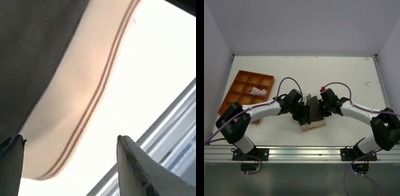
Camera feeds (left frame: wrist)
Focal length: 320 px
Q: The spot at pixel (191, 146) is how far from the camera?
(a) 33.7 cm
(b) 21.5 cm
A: a
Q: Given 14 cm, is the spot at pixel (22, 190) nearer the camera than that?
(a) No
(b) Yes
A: a
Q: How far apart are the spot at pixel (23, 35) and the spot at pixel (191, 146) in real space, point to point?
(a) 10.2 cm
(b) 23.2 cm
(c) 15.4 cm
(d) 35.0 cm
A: b
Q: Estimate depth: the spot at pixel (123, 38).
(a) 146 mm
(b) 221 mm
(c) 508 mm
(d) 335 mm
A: b
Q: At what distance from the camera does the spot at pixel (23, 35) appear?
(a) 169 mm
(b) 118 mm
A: a
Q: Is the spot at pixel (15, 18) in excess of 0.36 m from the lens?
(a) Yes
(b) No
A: b
